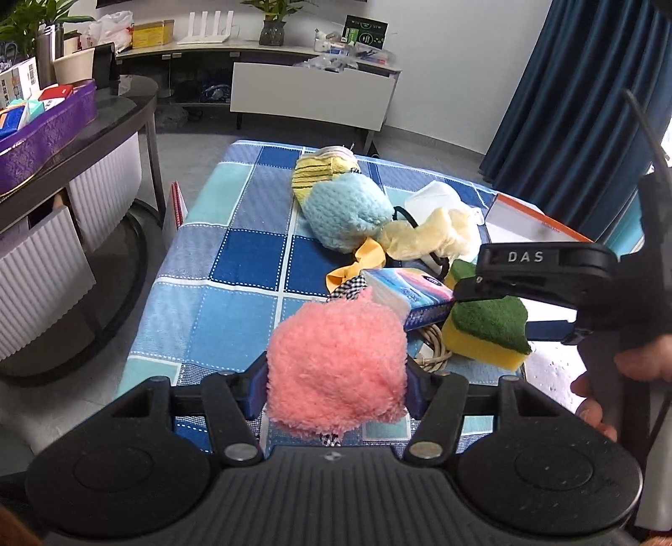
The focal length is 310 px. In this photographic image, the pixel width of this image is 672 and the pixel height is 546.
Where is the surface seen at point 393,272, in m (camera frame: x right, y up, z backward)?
(0.045, 0.011, -0.237)

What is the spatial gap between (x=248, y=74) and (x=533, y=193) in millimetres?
1288

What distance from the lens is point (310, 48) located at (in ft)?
3.394

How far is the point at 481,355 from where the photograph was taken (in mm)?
211

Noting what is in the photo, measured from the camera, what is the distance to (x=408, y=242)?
0.245m

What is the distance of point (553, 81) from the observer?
0.948 metres

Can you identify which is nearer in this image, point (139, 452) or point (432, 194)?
point (139, 452)

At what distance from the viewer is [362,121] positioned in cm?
110.7

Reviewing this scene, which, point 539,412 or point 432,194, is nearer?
point 539,412

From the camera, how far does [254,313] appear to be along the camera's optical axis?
0.231 m

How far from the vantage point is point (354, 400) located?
112 mm

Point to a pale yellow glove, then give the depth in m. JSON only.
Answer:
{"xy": [433, 237], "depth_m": 0.240}

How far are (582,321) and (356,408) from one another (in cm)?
15.3

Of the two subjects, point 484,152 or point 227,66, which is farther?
point 484,152

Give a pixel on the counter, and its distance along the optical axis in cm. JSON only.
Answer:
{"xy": [235, 261], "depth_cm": 26.2}

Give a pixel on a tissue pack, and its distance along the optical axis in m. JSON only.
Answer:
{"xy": [411, 294], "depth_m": 0.212}

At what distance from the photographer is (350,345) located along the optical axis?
0.116m

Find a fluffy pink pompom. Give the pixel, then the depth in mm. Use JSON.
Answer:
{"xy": [336, 369], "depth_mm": 113}

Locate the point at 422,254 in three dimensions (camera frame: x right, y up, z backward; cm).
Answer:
(7.1, 2.6, -24.7)

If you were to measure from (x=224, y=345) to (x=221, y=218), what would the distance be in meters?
0.144

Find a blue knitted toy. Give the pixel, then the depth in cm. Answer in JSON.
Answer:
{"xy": [344, 214], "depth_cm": 24.4}

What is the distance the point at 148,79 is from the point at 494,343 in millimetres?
763
